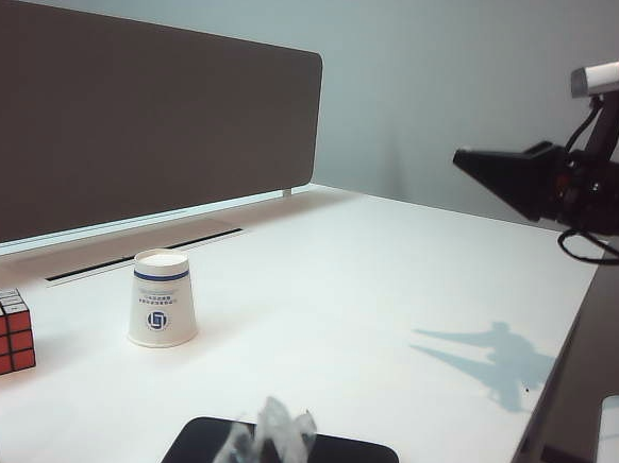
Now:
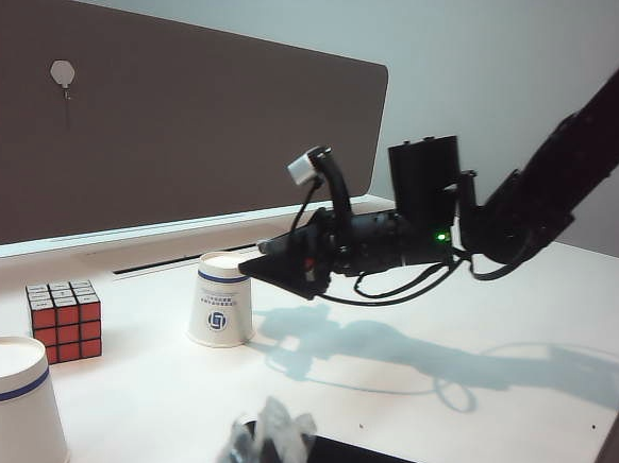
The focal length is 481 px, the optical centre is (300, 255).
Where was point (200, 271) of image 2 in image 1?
[136, 271]
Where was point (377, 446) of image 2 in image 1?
[322, 430]
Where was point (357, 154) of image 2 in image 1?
[296, 144]
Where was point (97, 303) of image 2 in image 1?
[26, 312]
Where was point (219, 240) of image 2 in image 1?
[160, 238]
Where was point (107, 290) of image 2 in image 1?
[40, 298]
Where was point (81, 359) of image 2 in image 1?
[13, 372]
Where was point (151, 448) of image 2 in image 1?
[92, 456]
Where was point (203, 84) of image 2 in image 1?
[130, 78]
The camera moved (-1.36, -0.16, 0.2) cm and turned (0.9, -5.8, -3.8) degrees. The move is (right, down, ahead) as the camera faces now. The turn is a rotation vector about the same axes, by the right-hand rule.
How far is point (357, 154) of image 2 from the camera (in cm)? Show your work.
Same point in image 1: (296, 144)
Lens distortion: small
Without the rotation = (296, 144) rotated by (-0.9, 5.8, 3.8) degrees = (352, 153)
Disparity in x = 352 − 357 = -5 px, too small to triangulate
Estimated depth ≈ 118.7 cm
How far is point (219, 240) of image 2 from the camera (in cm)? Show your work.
Same point in image 1: (160, 238)
Lens distortion: small
Without the rotation = (160, 238) rotated by (-0.9, 5.8, 3.8) degrees = (213, 238)
Disparity in x = 213 − 219 = -6 px, too small to triangulate
Estimated depth ≈ 84.5 cm
